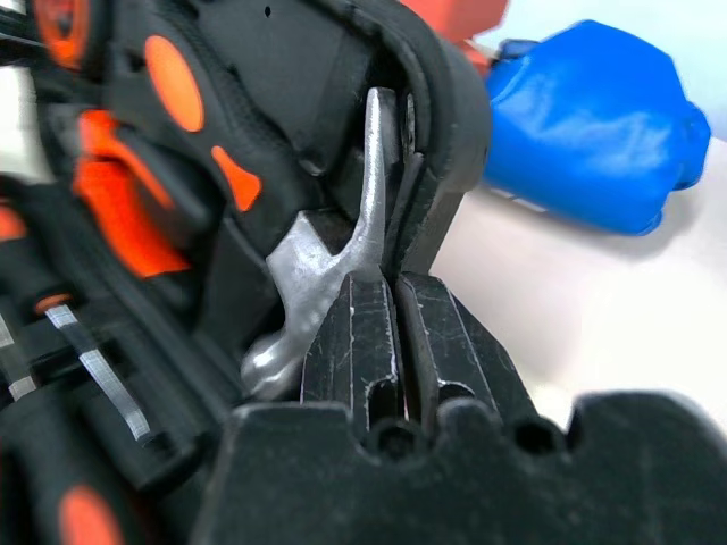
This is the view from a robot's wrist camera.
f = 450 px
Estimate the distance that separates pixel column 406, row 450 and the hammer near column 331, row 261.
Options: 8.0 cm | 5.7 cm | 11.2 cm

5.7 cm

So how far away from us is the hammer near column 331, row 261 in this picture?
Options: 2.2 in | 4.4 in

4.4 in

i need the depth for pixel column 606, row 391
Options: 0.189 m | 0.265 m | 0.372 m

0.189 m

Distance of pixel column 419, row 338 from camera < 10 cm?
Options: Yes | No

Yes

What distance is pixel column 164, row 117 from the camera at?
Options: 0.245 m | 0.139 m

0.139 m

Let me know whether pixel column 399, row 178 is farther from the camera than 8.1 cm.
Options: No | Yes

Yes

